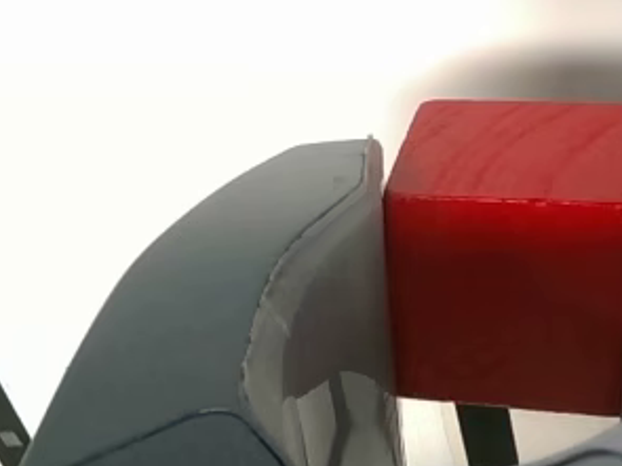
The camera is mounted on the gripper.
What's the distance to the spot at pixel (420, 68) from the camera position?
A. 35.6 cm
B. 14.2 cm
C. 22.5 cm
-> C.
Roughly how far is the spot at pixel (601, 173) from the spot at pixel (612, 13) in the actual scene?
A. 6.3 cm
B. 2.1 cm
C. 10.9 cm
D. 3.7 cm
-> C.
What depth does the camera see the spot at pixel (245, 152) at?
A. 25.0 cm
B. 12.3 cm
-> A.
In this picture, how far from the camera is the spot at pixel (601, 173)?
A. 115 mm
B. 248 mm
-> A.
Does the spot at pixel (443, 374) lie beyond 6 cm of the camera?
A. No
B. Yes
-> B.
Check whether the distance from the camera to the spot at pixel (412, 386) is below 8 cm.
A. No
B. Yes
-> A.
